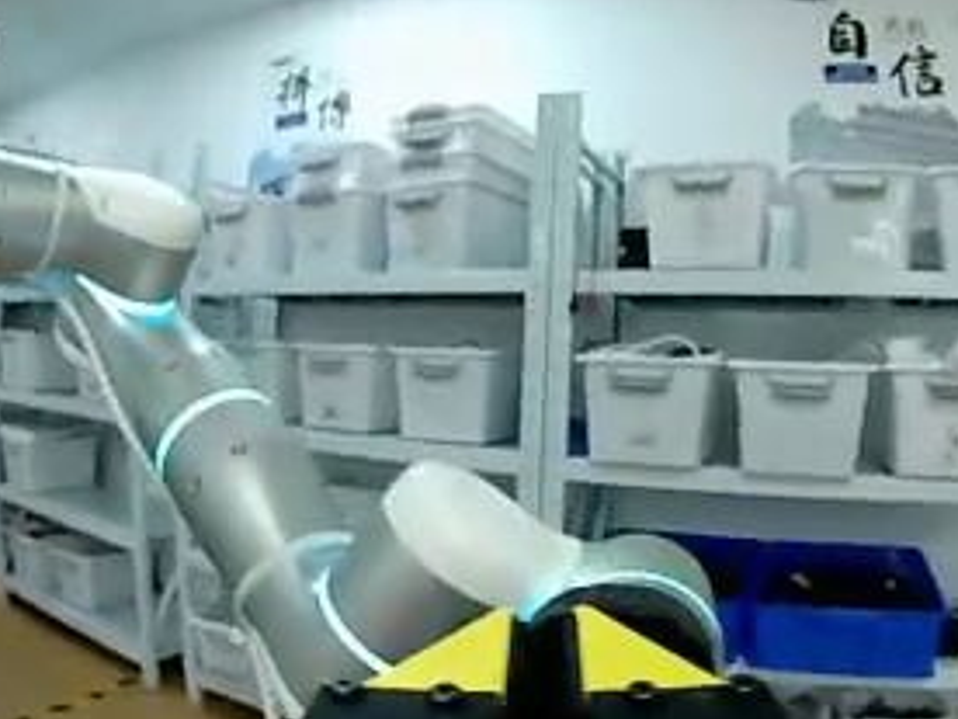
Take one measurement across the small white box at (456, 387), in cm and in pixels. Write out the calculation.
True span: about 22.7 cm
Edges: (456, 349), (456, 442)
Apparent span = 442 - 349 = 93 px
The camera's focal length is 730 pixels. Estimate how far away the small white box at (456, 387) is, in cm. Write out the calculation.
Depth = focal length * true span / apparent span = 730 * 22.7 / 93 = 178.2 cm
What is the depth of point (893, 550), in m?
1.769
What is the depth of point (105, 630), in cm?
215.2
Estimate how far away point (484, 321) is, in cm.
217.8
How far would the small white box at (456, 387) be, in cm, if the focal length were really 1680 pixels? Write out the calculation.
Depth = focal length * true span / apparent span = 1680 * 22.7 / 93 = 410.1 cm
